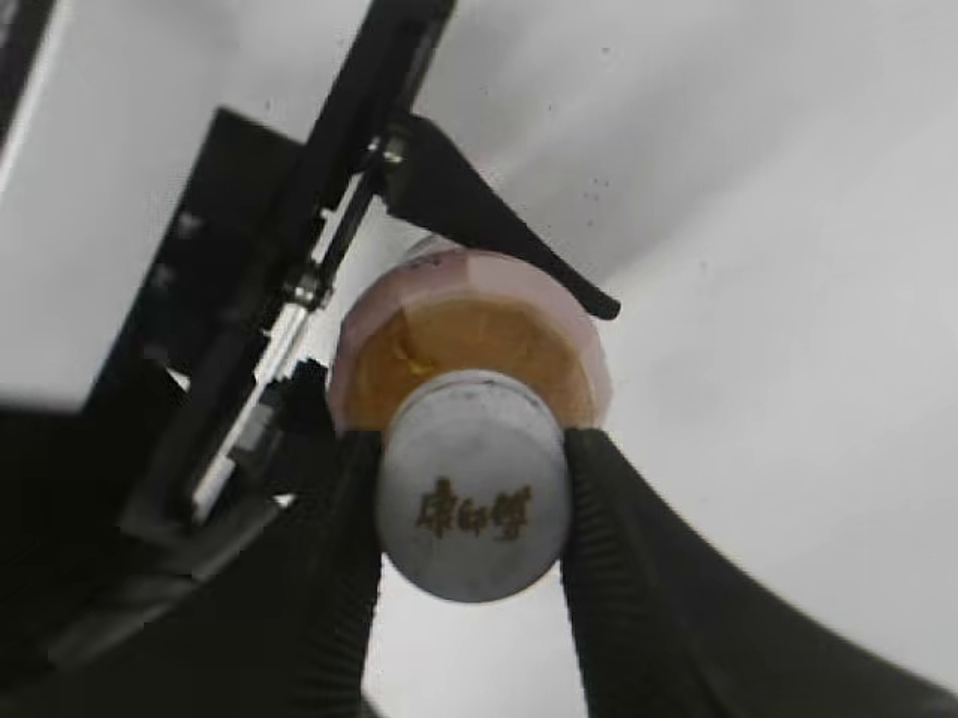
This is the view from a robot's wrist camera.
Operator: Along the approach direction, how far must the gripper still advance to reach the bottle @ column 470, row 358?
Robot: ~0.022m
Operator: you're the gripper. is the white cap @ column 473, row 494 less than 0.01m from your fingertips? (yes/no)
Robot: No
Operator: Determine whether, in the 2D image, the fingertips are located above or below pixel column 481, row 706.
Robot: Above
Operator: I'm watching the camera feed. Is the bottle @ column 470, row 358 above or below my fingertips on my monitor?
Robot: Above
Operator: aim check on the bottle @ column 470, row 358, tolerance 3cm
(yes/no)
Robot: Yes
